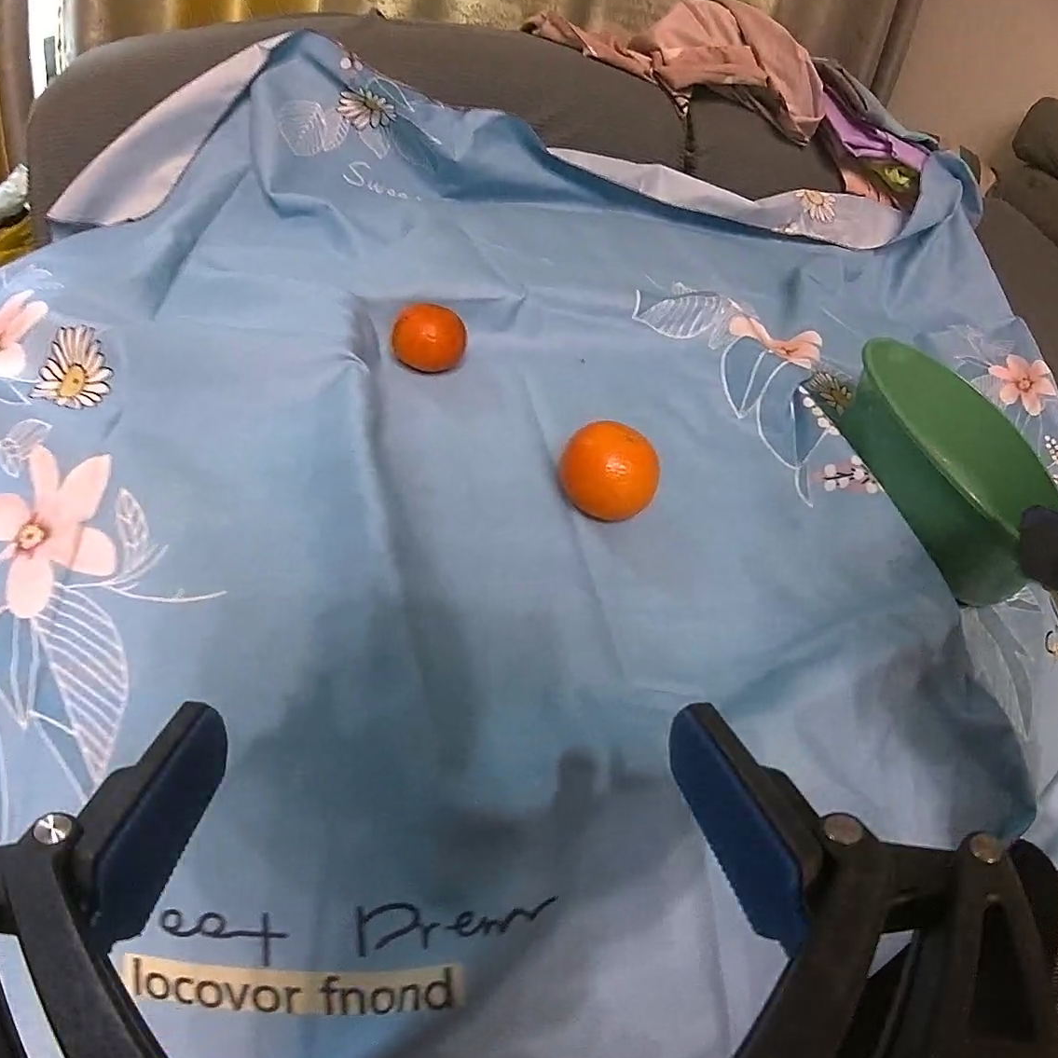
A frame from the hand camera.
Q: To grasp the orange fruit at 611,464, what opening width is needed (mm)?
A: ~46 mm.
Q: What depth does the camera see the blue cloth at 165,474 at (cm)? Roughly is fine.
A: ~24 cm.
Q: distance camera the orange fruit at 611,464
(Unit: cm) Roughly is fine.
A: ~24 cm.
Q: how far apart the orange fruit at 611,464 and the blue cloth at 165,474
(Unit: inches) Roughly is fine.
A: ~8 in.
